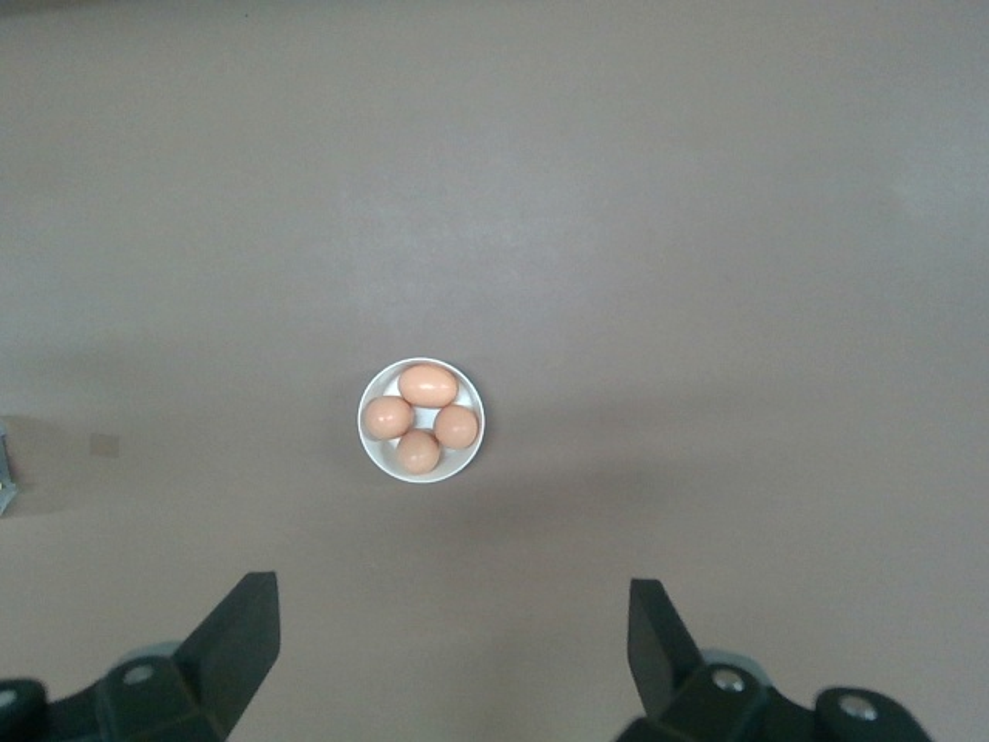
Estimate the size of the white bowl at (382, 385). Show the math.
Physical size ≈ 12.1 cm
Edges: (392, 364), (448, 476)
Size in the image = √((448 − 392)² + (476 − 364)²) = 125 px
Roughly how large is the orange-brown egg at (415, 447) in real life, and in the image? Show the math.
Physical size ≈ 4.1 cm
Edges: (408, 432), (427, 470)
Size in the image = √((427 − 408)² + (470 − 432)²) = 42 px
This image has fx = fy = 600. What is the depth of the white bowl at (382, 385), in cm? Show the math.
Depth = focal length × physical size ÷ size in the image = 600 × 12.1 ÷ 125 = 58.1 cm
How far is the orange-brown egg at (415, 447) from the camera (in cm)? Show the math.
Depth = focal length × physical size ÷ size in the image = 600 × 4.1 ÷ 42 = 58.6 cm
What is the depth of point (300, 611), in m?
0.63
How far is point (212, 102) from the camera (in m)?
0.58
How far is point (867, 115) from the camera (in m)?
0.58
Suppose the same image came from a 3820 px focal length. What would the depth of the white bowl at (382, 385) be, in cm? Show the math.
Depth = focal length × physical size ÷ size in the image = 3820 × 12.1 ÷ 125 = 369.8 cm
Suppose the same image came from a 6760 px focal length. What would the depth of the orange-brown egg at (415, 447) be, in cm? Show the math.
Depth = focal length × physical size ÷ size in the image = 6760 × 4.1 ÷ 42 = 659.9 cm
